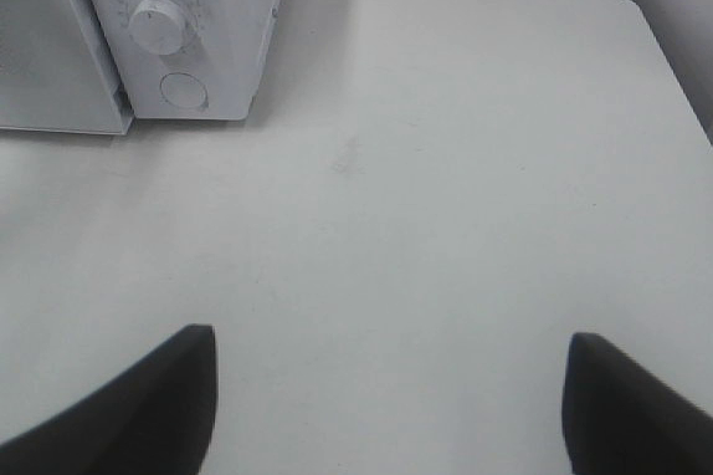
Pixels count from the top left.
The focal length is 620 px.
pre-approach gripper alignment for the microwave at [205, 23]: Left 5.2 inches, up 1.5 inches.
TCP advance needed to reach the microwave: 14.7 inches.
